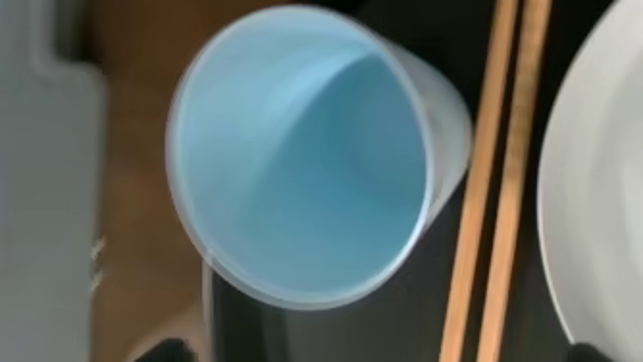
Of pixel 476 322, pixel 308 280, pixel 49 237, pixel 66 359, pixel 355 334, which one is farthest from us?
pixel 66 359

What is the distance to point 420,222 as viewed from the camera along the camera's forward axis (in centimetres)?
15.0

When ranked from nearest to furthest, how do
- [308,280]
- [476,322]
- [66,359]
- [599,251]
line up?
[308,280]
[599,251]
[476,322]
[66,359]

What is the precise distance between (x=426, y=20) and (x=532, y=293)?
10.7 centimetres

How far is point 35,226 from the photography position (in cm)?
28.9

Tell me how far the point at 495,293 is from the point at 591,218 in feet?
0.145

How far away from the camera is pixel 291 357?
275 millimetres

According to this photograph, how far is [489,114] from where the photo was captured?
0.217m

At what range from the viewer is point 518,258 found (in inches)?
8.81

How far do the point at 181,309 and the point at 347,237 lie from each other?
0.135 meters

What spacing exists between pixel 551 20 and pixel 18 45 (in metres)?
0.211

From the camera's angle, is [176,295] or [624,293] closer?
[624,293]

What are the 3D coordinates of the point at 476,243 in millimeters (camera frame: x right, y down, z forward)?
(57, 23, 226)

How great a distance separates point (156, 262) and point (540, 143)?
0.187m

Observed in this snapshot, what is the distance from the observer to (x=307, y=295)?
0.543 ft

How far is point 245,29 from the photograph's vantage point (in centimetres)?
16.4

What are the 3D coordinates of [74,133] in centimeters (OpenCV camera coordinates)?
(-11.3, -2.2, 29.6)

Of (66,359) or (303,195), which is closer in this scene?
(303,195)

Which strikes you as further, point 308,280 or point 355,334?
point 355,334

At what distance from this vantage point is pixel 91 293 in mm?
326

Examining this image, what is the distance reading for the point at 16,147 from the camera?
10.74 inches

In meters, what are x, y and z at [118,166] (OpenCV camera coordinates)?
(-0.097, -0.007, 0.310)

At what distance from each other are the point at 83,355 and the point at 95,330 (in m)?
0.013
